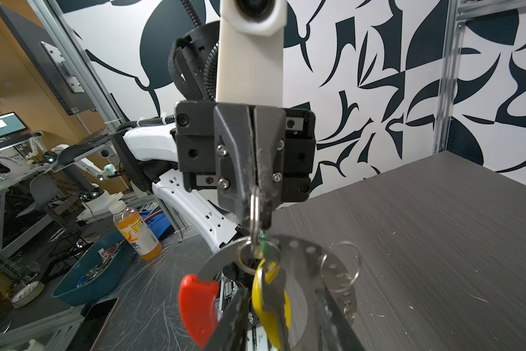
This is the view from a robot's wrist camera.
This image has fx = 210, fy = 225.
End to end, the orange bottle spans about 20.1 cm.
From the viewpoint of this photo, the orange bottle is 62.2 cm away.
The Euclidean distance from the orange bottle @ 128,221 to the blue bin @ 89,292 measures 19.1 cm.
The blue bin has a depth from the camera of 56.4 cm.
